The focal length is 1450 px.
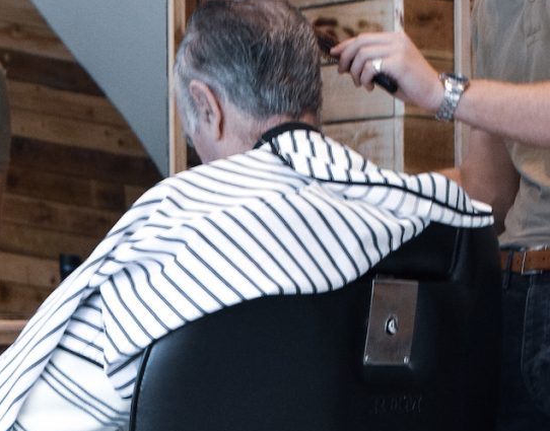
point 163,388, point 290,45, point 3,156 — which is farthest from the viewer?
point 3,156

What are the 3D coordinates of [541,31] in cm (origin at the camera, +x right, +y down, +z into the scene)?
(41, -28, 223)

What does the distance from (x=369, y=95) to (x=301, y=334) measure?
1650 mm

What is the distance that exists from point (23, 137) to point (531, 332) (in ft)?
3.89

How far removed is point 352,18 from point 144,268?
1648mm

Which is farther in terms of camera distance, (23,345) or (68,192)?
(68,192)

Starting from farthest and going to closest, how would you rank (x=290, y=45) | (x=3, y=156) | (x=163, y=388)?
(x=3, y=156) → (x=290, y=45) → (x=163, y=388)

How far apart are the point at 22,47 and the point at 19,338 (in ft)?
3.99

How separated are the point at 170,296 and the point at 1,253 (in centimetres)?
129

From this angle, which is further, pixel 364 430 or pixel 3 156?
pixel 3 156

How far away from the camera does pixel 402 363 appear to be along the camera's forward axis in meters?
1.69

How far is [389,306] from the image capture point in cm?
168

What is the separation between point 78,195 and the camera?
2.95 m

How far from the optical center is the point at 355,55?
2.12 metres

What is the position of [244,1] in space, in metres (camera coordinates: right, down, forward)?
(-0.04, -0.29, 1.96)

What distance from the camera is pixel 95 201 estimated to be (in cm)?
297

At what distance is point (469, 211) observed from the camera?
1791mm

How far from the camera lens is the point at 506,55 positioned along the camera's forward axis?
2.31 meters

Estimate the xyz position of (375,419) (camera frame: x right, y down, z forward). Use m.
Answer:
(0.12, 0.23, 1.67)

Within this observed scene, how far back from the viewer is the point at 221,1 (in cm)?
196

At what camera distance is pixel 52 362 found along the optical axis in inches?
68.2

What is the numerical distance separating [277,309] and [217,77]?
42 cm

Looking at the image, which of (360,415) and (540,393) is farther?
(540,393)
